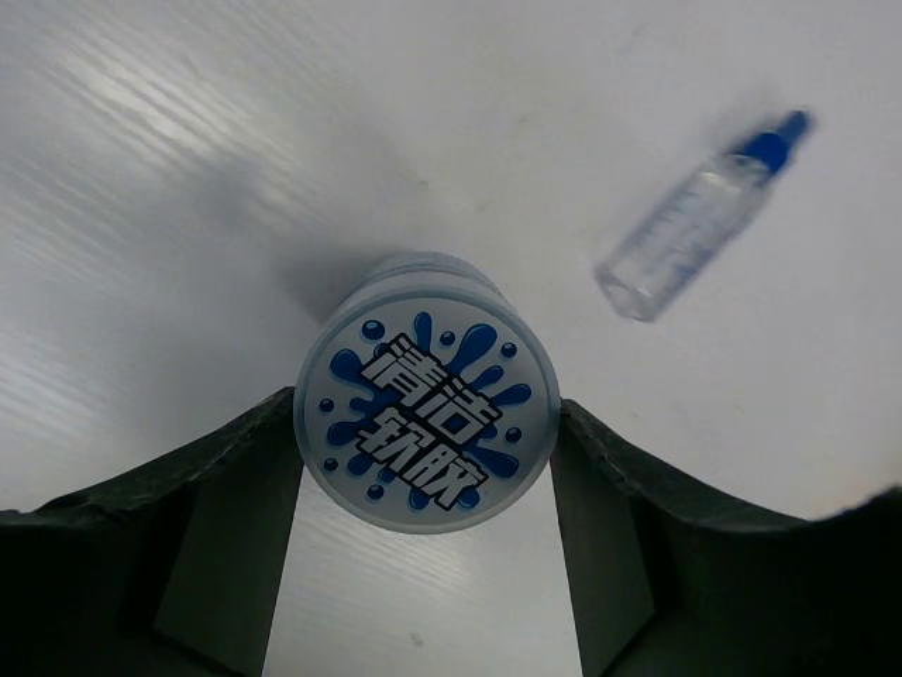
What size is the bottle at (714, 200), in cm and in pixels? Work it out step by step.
True span ≈ 13.0 cm
Edge pixels: (613, 306), (802, 111)
Apparent span = √((802 − 613)² + (306 − 111)²) = 272 px
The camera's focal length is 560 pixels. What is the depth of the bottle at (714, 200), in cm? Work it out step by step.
Depth = focal length × true span / apparent span = 560 × 13.0 / 272 = 26.8 cm
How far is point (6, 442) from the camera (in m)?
0.187
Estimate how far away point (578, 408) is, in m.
0.129
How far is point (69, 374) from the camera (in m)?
0.189
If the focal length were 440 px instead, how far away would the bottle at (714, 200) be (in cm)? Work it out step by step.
Depth = focal length × true span / apparent span = 440 × 13.0 / 272 = 21.0 cm
